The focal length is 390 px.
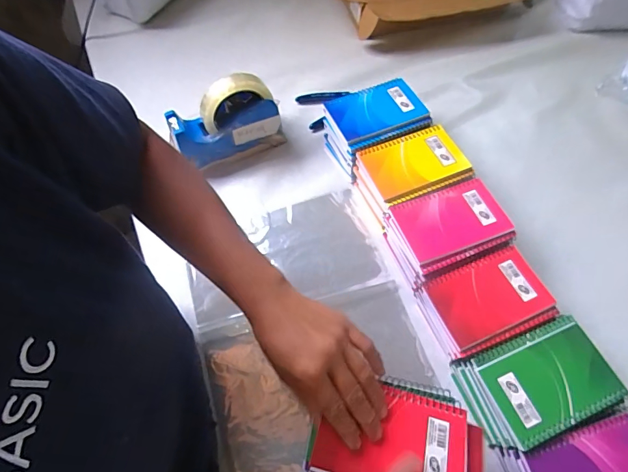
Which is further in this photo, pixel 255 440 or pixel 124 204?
pixel 255 440

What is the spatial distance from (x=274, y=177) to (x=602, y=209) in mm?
474

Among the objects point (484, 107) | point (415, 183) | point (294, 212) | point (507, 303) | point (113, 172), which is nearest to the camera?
point (113, 172)

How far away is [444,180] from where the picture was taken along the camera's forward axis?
0.511 metres

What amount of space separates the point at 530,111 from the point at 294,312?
552mm

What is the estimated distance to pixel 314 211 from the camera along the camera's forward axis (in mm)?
565

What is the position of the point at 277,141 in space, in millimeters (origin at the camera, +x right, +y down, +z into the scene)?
(-56, -144, 604)

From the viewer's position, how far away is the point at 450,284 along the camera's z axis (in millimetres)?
457

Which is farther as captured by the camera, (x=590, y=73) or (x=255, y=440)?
(x=590, y=73)

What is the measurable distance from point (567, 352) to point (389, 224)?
23.6 cm

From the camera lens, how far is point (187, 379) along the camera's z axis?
32.9cm

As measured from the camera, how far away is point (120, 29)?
74.1cm

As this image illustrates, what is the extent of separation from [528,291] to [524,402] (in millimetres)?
125

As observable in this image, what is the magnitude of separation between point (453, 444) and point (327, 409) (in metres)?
0.120

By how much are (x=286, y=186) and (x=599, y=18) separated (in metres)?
0.646

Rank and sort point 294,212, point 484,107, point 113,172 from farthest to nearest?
point 484,107 → point 294,212 → point 113,172

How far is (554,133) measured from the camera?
62.3cm

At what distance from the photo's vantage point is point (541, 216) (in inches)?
22.13

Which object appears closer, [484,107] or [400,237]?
[400,237]

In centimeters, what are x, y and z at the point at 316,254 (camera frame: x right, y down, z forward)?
(0.3, 2.6, 53.6)

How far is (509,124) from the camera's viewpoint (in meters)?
0.636

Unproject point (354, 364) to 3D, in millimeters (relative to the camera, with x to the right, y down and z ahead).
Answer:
(34, 108, 328)

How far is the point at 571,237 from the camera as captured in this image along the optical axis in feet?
1.788
